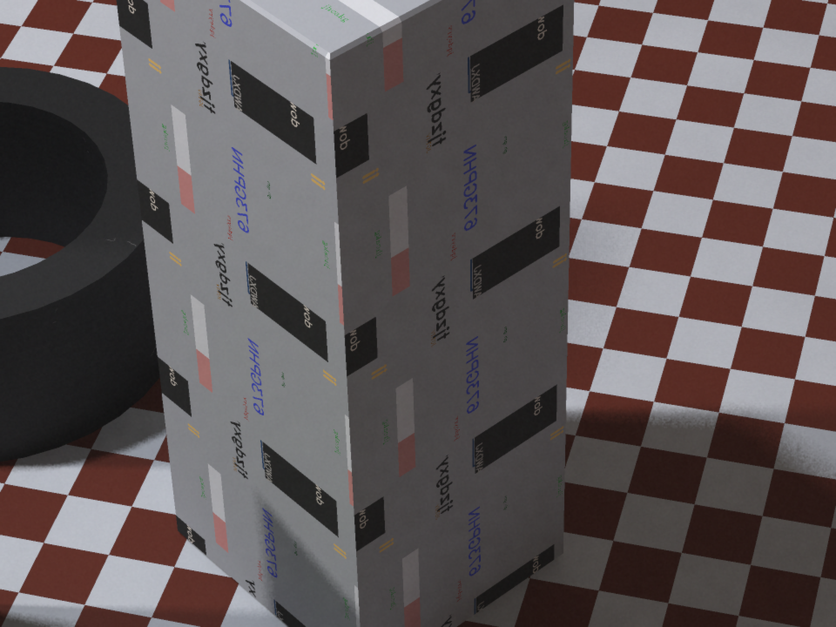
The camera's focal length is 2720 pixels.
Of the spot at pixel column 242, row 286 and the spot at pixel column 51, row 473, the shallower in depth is the spot at pixel column 242, row 286.
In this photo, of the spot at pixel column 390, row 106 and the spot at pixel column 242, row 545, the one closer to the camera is the spot at pixel column 390, row 106.
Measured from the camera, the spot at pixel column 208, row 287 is 60.3 centimeters away.
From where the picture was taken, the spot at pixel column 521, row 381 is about 61.9 centimeters away.
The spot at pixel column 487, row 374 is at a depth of 60.8 centimeters.
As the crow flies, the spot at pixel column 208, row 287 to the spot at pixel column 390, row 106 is 8.5 centimeters.
